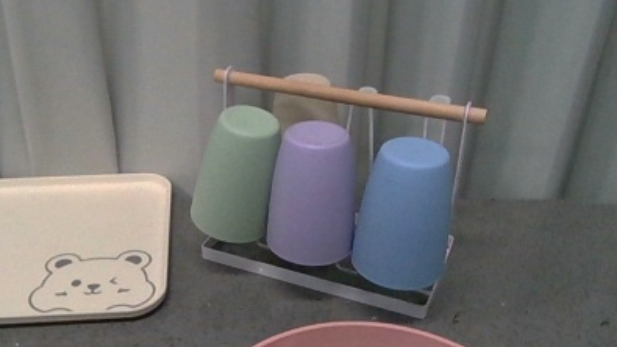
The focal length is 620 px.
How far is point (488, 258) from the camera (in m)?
0.644
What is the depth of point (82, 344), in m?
0.535
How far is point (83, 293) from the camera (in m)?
0.590
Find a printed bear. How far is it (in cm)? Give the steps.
Pixel: (92, 285)
Opposite edges: (42, 285), (149, 280)
Apparent size = sqrt((149 - 42)^2 + (285 - 280)^2) = 107 px
Actual size: about 10.3 cm
Depth = focal length * actual size / apparent size = 620 * 10.3 / 107 = 59.7 cm
